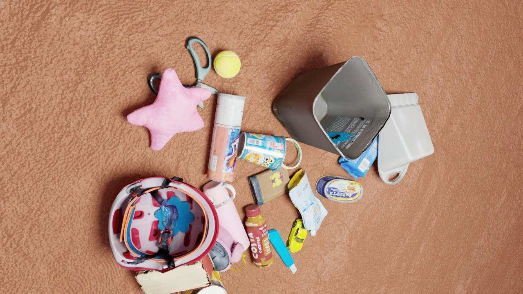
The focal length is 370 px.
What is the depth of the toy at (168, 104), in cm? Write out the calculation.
Edge pixels: (204, 88), (153, 150)
True size across the line of sight ≈ 18.5 cm
Size in pixels = sqrt((204 - 153)^2 + (150 - 88)^2) = 80 px
Distance from the camera = focal length * true size / size in pixels = 370 * 18.5 / 80 = 85.6 cm
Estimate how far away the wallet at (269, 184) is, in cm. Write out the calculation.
Edge pixels: (252, 191), (289, 177)
True size across the line of sight ≈ 11.0 cm
Size in pixels = sqrt((289 - 252)^2 + (191 - 177)^2) = 40 px
Distance from the camera = focal length * true size / size in pixels = 370 * 11.0 / 40 = 101.8 cm
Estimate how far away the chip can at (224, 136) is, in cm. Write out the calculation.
Edge pixels: (231, 94), (218, 181)
True size across the line of sight ≈ 21.9 cm
Size in pixels = sqrt((231 - 218)^2 + (181 - 94)^2) = 88 px
Distance from the camera = focal length * true size / size in pixels = 370 * 21.9 / 88 = 92.1 cm
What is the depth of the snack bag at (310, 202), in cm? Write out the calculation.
Edge pixels: (292, 177), (319, 226)
True size across the line of sight ≈ 16.3 cm
Size in pixels = sqrt((319 - 292)^2 + (226 - 177)^2) = 56 px
Distance from the camera = focal length * true size / size in pixels = 370 * 16.3 / 56 = 107.7 cm
